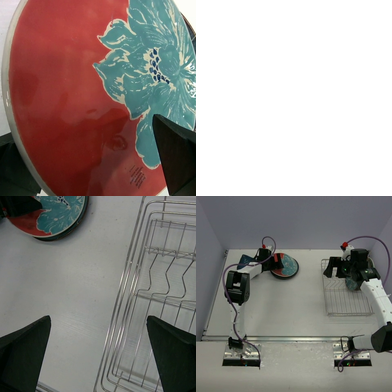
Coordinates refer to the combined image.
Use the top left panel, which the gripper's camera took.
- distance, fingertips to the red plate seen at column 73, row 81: 2.0 inches
